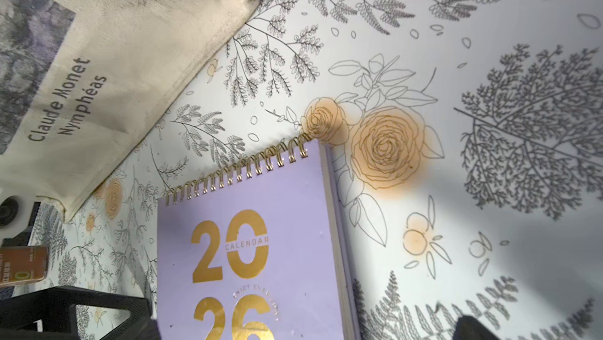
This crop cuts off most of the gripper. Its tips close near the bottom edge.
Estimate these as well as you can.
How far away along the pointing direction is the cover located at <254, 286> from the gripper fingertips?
6.3 cm
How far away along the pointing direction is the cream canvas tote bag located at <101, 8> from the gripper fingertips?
17.2 cm
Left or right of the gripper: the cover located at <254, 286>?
Left
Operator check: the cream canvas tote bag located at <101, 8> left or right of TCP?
Left
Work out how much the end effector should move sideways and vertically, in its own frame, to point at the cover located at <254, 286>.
Left: 2.9 cm / down: 4.9 cm
